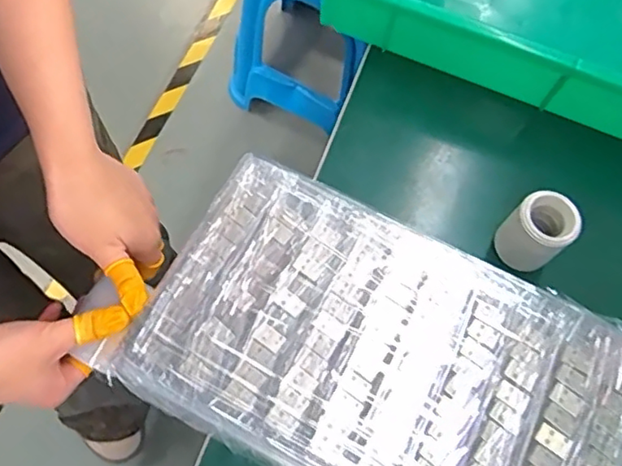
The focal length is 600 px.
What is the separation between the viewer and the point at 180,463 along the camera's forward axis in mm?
1060

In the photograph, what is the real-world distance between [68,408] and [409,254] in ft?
2.71

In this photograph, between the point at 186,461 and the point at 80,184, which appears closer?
the point at 80,184

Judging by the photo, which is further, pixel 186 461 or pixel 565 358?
pixel 186 461

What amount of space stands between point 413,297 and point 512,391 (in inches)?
3.05

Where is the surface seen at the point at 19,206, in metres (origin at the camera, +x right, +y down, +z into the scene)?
(-0.266, -0.024, 0.544)

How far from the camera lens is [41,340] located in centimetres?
37.6

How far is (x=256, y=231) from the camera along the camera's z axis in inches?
15.07

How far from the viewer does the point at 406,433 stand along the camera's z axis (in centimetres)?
34.5

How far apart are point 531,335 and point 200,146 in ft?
3.60

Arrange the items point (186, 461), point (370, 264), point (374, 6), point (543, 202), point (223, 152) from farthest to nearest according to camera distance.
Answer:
point (223, 152) > point (186, 461) > point (374, 6) > point (543, 202) > point (370, 264)

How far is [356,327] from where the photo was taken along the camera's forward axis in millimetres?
367

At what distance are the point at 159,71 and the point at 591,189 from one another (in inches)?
46.02

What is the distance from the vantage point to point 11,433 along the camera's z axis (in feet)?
3.58

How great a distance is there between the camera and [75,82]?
38.2cm

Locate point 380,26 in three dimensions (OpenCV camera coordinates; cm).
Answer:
(6.0, -17.9, 51.8)

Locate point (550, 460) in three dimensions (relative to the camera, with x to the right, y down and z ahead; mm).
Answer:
(133, 126, 343)

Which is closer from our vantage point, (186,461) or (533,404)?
(533,404)

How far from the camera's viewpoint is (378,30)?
0.53 metres

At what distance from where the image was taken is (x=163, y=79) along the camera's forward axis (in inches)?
56.81

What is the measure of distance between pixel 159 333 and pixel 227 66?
3.866ft

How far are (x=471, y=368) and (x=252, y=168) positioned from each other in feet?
0.61

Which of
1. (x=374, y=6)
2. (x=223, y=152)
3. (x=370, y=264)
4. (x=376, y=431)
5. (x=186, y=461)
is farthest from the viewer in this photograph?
(x=223, y=152)
